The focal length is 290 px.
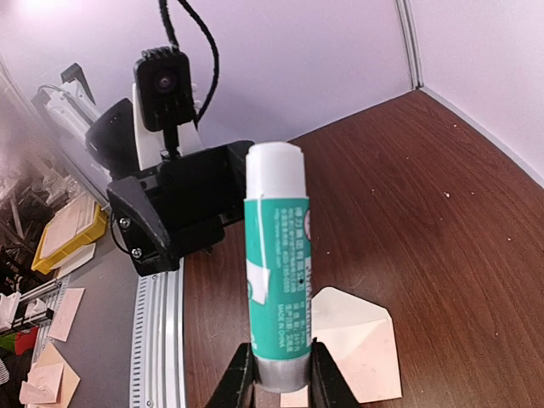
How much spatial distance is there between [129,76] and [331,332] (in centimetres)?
68.0

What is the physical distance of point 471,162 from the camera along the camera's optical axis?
0.472m

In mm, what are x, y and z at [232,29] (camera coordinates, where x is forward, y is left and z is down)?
(584, 102, -402)

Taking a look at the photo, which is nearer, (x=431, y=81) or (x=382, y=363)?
(x=382, y=363)

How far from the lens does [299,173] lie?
8.1cm

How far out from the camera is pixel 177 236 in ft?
0.631

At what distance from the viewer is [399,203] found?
0.480m

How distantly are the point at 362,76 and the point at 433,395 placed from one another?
750 mm

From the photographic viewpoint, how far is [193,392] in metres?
0.377

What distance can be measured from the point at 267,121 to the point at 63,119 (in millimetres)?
536

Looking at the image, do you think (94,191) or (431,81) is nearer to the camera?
(431,81)

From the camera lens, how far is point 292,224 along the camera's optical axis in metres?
0.077

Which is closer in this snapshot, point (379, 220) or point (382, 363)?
point (382, 363)

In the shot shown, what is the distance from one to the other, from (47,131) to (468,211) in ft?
3.248

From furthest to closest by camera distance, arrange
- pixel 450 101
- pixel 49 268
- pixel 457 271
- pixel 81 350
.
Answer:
pixel 49 268, pixel 450 101, pixel 81 350, pixel 457 271

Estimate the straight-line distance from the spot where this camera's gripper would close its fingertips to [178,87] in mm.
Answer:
166

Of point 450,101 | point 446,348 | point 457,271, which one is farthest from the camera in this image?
point 450,101

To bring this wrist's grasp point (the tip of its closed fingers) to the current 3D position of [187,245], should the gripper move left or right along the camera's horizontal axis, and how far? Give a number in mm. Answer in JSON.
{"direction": "left", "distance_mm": 64}

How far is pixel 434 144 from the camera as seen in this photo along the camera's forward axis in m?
0.539

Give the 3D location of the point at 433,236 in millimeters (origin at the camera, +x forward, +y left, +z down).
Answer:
(412, -250, 55)

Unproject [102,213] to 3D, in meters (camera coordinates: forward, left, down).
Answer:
(0.794, 0.546, 0.036)

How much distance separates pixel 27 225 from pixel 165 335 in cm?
277.2

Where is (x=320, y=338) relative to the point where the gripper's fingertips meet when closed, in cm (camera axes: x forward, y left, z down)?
(28.3, -6.2, 13.9)

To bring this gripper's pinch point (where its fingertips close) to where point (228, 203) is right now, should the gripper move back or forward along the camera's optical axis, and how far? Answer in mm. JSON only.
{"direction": "forward", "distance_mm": 123}

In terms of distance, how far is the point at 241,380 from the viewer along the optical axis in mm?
68

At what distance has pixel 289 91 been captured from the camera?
71.9cm

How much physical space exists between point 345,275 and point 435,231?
0.164 meters
